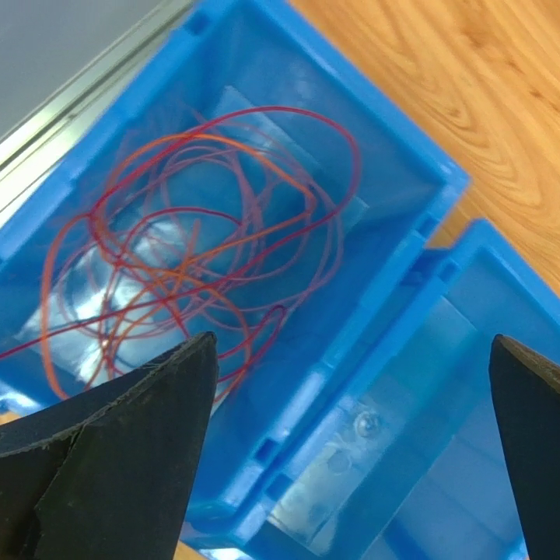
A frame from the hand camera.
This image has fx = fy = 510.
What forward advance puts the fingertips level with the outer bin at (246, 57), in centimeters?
19 centimeters.
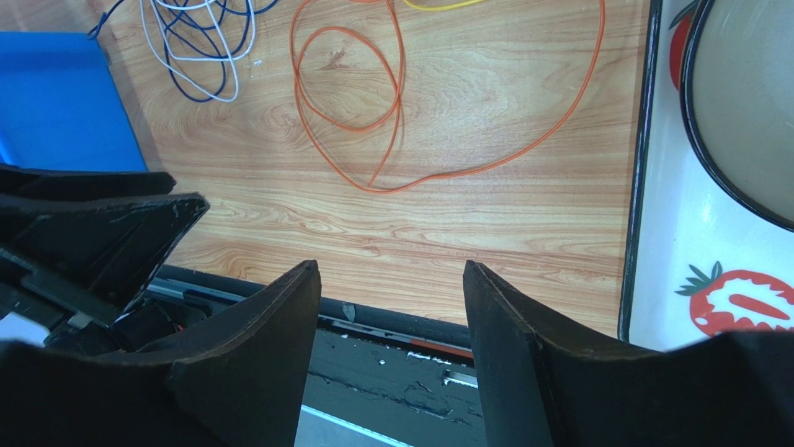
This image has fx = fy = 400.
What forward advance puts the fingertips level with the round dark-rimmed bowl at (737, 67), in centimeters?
6 centimeters.
